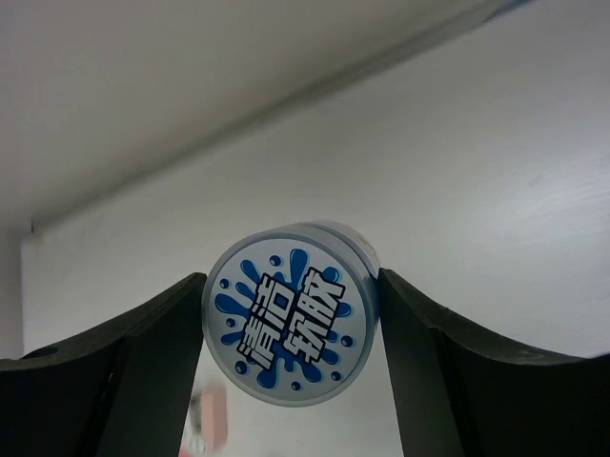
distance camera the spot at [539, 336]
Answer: Roughly 28.2 centimetres
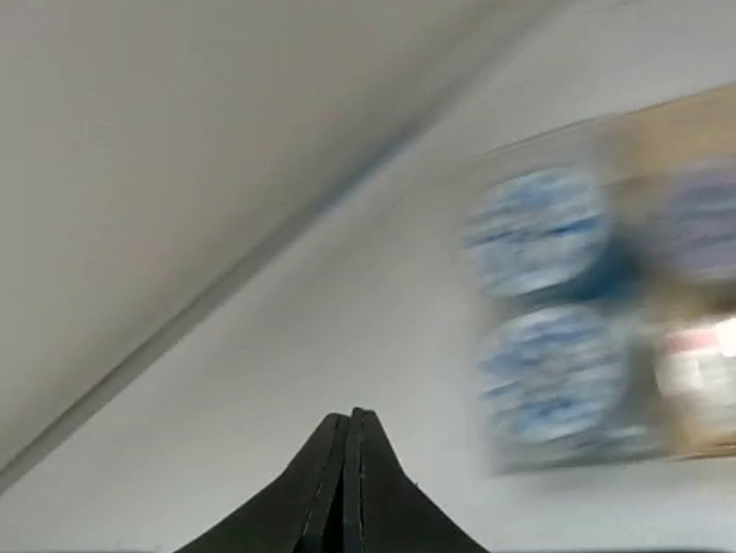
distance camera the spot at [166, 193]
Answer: Roughly 44.2 centimetres
